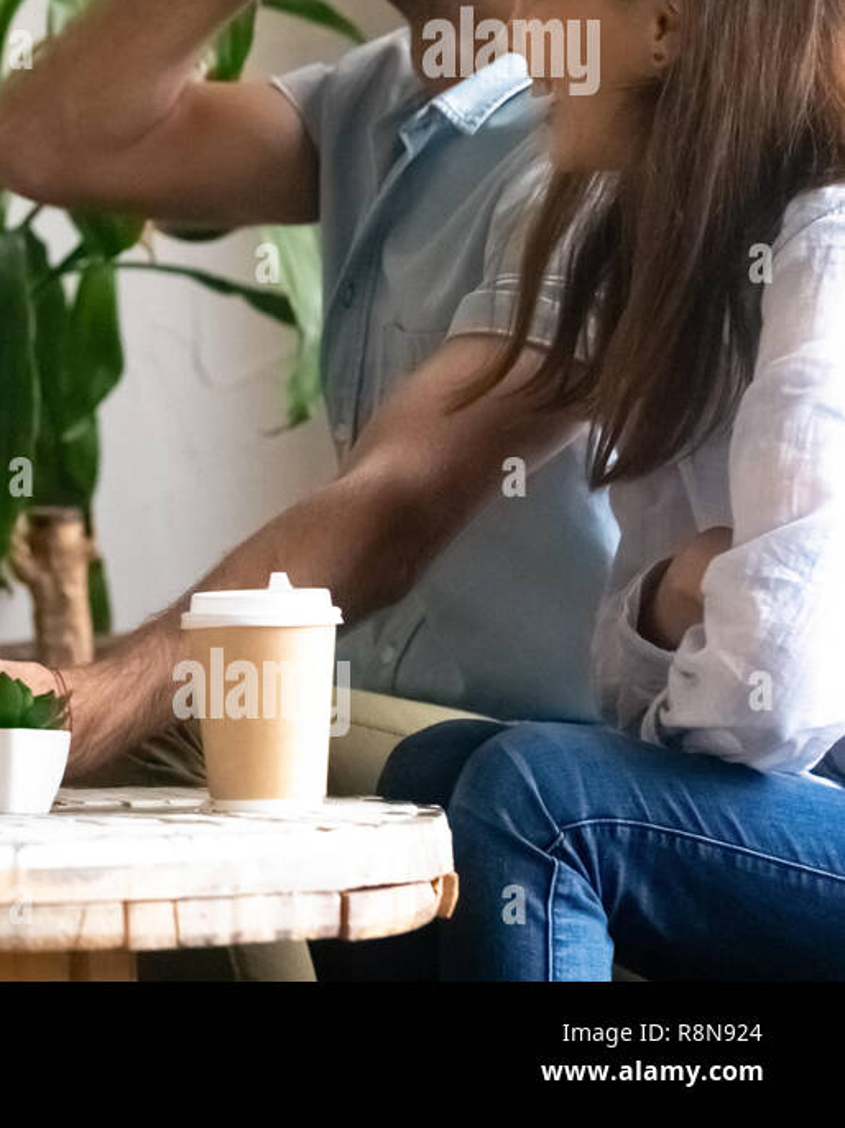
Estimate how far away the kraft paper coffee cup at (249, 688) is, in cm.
306.1
